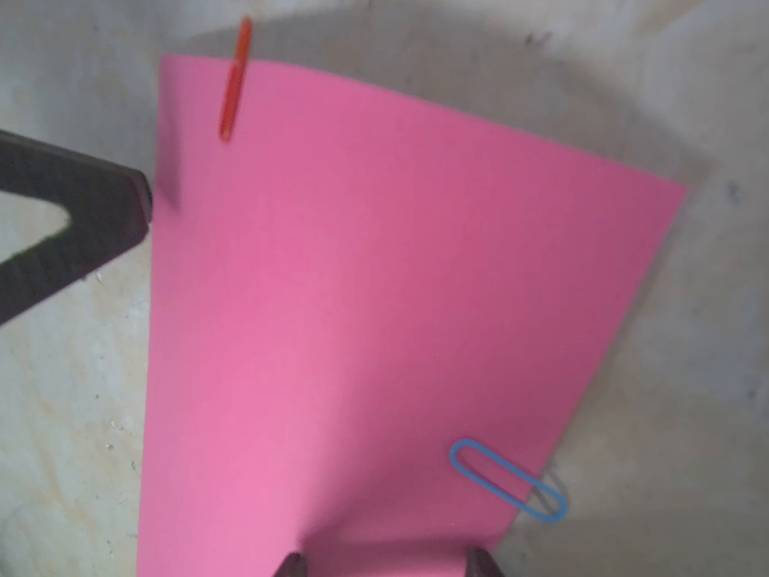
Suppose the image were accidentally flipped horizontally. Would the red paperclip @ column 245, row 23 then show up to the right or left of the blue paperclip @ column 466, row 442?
right
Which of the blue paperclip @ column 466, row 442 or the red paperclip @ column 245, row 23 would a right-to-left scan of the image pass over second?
the red paperclip
